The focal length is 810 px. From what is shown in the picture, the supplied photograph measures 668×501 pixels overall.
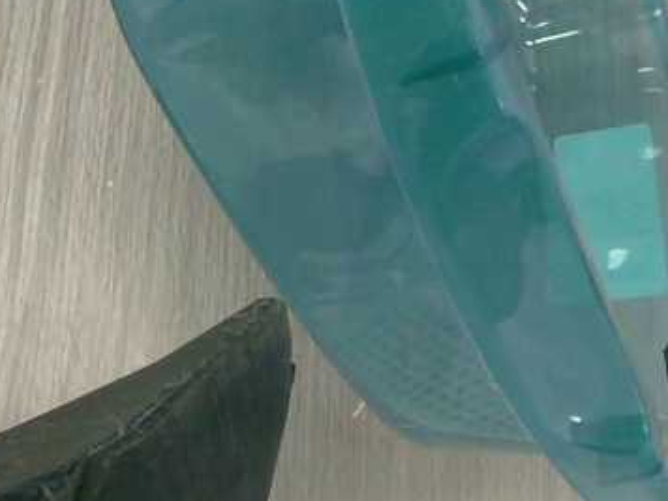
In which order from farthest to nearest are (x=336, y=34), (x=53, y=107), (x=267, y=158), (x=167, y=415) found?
(x=53, y=107)
(x=267, y=158)
(x=336, y=34)
(x=167, y=415)

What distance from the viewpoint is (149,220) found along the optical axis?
0.382m

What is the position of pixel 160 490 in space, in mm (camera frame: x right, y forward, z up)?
(-19, 98, -27)

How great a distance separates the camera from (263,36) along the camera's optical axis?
5.87 inches

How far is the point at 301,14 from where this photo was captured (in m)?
0.142

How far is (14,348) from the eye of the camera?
0.360 metres

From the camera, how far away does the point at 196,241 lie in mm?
385

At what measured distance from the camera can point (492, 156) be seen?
126mm

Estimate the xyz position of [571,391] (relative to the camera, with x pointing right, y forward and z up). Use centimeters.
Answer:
(4.4, 14.5, -2.6)

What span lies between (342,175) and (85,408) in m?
0.067

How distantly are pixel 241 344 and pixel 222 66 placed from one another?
0.059 meters

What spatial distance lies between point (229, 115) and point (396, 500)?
27.1cm

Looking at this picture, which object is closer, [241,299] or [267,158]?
[267,158]

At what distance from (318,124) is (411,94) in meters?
0.030

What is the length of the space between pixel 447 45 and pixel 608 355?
0.204ft

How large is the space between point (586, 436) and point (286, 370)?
58 mm

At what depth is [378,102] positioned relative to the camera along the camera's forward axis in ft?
0.419

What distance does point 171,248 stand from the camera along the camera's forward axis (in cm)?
38.2

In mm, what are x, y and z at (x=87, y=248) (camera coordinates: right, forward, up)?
(-103, 374, 1)

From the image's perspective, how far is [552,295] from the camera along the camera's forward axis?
0.444 feet

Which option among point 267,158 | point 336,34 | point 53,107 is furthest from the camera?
point 53,107

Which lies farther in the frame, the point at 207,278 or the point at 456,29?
the point at 207,278

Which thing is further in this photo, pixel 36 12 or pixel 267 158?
pixel 36 12
